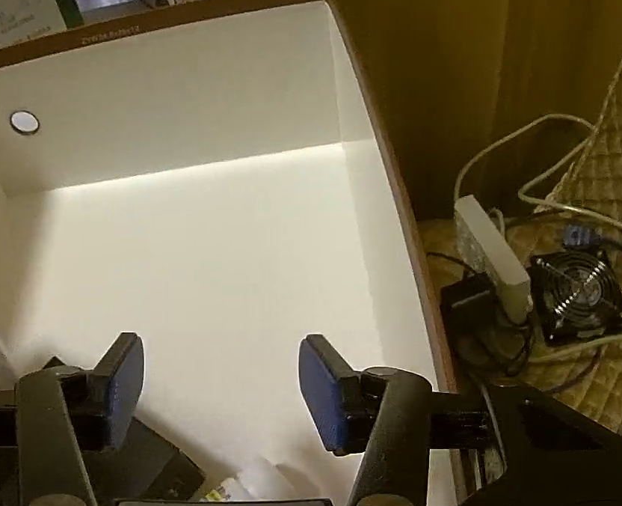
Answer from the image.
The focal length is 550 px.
pixel (201, 279) range from camera (metres) = 0.31
pixel (371, 49) range from camera (metres) = 0.61
pixel (464, 99) range from camera (metres) = 0.68
pixel (197, 20) range from camera (metres) = 0.28
pixel (238, 377) range from camera (metres) = 0.27
pixel (333, 272) range from camera (metres) = 0.30
3D dist pixel (464, 99) to pixel (333, 272) (metres) = 0.47
